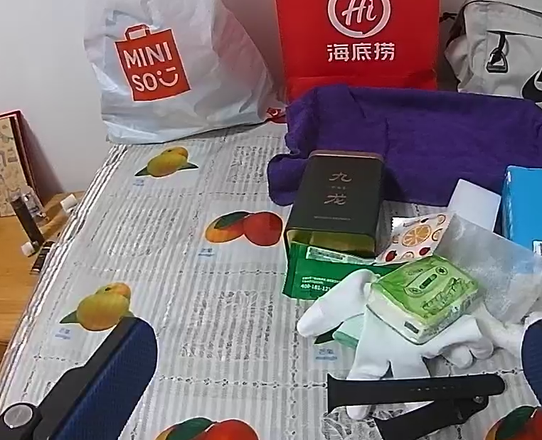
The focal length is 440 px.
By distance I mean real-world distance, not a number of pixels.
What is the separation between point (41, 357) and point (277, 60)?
1.855 feet

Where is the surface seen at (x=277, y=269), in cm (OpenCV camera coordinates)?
(0.6, 4.8, 42.1)

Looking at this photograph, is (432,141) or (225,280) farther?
(432,141)

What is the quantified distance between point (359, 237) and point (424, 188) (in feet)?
0.44

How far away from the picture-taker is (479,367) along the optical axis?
0.996 ft

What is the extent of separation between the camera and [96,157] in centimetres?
84.8

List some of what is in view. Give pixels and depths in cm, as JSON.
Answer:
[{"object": "red paper bag", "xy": [355, 9], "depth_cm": 53.5}, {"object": "green tissue packet", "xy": [427, 297], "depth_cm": 29.4}, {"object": "white sponge", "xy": [476, 201], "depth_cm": 40.1}, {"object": "dark tin", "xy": [341, 205], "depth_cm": 38.1}, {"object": "black watch strap", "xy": [420, 396], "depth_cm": 28.3}, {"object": "white Miniso bag", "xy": [163, 38], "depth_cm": 49.1}]

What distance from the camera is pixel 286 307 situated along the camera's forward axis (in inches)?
15.13

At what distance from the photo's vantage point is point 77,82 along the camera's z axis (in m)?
0.74

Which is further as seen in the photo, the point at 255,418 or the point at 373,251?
the point at 373,251

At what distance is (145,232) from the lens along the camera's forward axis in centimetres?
48.5

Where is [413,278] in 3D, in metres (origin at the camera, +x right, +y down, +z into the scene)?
(0.103, 0.044, 0.307)

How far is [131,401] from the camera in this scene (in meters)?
0.10

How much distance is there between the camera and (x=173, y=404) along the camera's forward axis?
0.32m

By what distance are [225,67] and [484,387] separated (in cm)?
46.5

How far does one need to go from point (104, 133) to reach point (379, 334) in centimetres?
70.3

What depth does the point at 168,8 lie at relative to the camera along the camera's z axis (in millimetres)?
474

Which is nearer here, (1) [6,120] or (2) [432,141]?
(2) [432,141]
